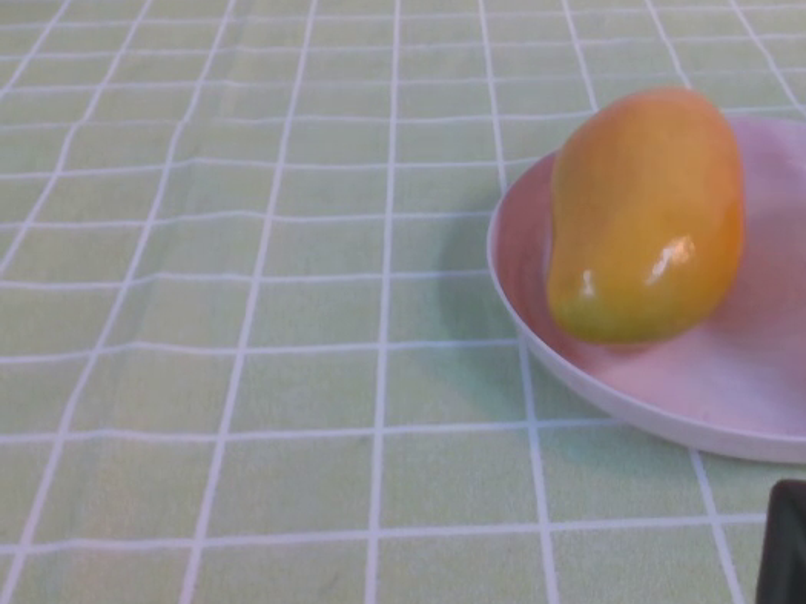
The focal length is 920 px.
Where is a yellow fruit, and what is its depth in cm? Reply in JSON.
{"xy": [647, 186], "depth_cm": 28.4}
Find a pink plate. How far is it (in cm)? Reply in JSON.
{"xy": [759, 383], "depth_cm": 29.7}
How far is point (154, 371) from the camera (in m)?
0.31
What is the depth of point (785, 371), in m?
0.30
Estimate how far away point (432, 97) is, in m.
0.45
